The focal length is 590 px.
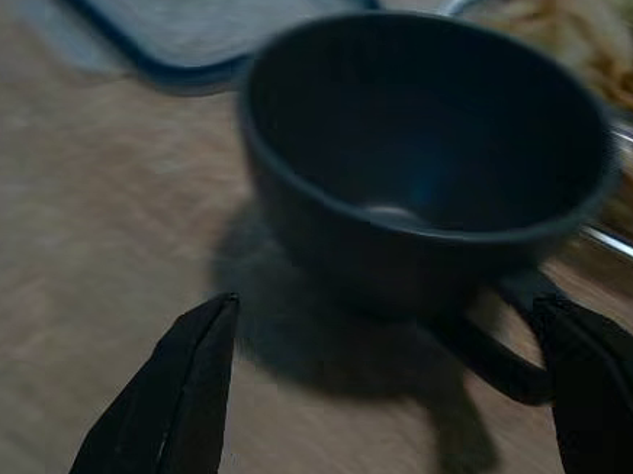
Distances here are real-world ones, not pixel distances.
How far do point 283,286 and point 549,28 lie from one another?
0.123 meters

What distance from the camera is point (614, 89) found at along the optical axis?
20.2 cm

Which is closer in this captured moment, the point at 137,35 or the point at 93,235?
the point at 93,235

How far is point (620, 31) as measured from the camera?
0.201m

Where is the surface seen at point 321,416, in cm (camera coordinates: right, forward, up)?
(0.1, 15.0, -4.6)

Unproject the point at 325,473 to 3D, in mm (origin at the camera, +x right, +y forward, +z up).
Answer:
(2, 139, -56)

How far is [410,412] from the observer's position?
0.151 m

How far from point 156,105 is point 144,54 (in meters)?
0.032

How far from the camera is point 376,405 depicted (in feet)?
0.501

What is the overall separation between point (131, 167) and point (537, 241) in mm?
150

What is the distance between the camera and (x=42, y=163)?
0.699ft

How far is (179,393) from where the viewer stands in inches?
3.01

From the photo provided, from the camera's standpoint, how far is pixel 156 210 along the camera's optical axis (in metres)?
0.199

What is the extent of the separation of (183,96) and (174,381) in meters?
0.191

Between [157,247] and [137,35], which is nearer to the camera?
[157,247]

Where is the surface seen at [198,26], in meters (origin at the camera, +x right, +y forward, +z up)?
(-0.056, 0.279, 0.100)

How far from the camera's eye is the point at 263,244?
0.191 meters

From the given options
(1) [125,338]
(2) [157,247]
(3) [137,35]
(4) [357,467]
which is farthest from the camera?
(3) [137,35]

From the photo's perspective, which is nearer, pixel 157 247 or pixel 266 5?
pixel 157 247

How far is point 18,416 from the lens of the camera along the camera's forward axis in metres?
0.145

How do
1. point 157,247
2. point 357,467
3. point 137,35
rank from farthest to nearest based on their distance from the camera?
point 137,35 > point 157,247 > point 357,467

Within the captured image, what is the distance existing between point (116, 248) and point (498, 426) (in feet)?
0.409

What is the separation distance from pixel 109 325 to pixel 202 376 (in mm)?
94
